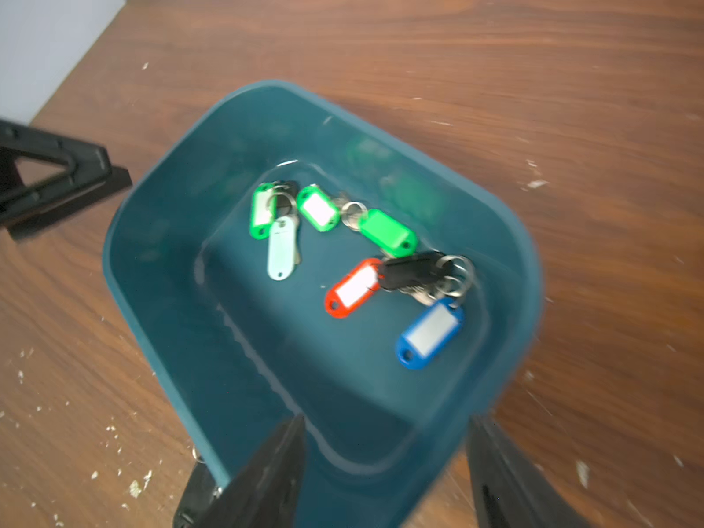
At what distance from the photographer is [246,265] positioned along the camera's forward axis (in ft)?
0.816

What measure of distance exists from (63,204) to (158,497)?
18.0 centimetres

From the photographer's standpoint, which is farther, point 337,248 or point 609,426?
point 337,248

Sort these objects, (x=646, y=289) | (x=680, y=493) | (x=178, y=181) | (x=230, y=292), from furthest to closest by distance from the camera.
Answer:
(x=230, y=292)
(x=178, y=181)
(x=646, y=289)
(x=680, y=493)

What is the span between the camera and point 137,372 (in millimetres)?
249

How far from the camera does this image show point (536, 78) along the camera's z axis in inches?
9.27

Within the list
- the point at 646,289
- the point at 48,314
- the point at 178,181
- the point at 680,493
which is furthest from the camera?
the point at 48,314

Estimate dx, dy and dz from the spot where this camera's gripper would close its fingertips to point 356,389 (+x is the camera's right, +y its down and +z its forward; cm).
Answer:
(-0.4, 2.3, 9.3)

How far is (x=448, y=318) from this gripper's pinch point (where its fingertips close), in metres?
0.102

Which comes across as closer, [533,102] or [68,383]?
[533,102]

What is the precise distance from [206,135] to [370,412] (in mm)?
214

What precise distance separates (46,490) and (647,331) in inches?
16.35

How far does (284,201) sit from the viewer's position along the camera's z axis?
0.828 feet

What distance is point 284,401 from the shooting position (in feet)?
0.651

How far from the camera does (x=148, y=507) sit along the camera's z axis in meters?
0.205

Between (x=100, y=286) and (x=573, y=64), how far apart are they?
46.1cm

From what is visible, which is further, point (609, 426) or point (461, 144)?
point (461, 144)

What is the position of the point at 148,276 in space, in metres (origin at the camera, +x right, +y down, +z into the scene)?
(-0.141, 0.008, 0.216)

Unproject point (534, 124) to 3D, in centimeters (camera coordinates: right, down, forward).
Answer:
(14.1, -10.1, 22.0)

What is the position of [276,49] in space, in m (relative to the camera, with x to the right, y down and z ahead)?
(-0.091, -0.244, 0.368)

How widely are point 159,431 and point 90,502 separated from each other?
0.203 feet

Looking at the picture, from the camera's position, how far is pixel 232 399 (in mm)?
177

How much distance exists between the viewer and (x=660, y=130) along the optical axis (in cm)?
18.8

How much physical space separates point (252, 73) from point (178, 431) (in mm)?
355

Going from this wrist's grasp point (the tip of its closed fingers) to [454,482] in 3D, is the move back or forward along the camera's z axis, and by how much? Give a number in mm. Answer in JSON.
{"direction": "forward", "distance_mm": 61}

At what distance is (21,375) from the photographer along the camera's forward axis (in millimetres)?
287

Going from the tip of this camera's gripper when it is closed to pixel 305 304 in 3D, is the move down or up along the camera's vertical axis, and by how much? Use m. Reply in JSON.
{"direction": "up", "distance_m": 0.023}
